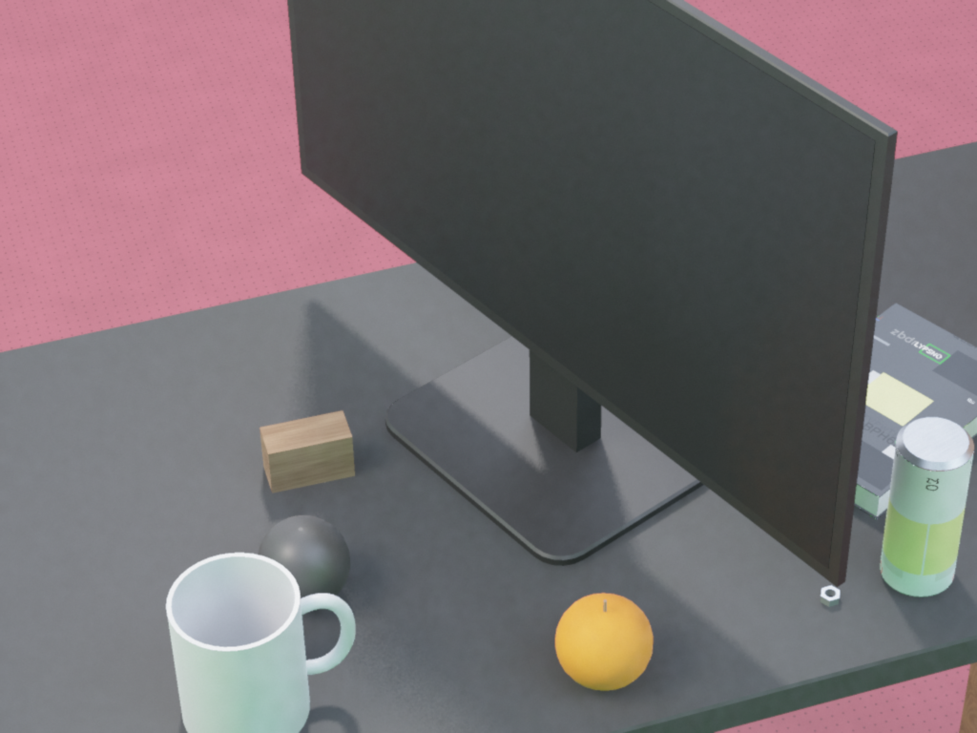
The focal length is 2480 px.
Let me know the depth of the ball at (309, 554). [metres] approximately 1.74 meters
Distance from camera: which is greater, the nut at (830, 592) or the point at (197, 82)? the point at (197, 82)
Work out how far the monitor at (614, 255) is from the camera's viewpoint. [metres] approximately 1.70 meters
Which object has the greater depth, the point at (362, 272) or the point at (567, 423)? the point at (362, 272)
How far from the camera would you say the block at (307, 451) is? [metres] approximately 1.85 meters
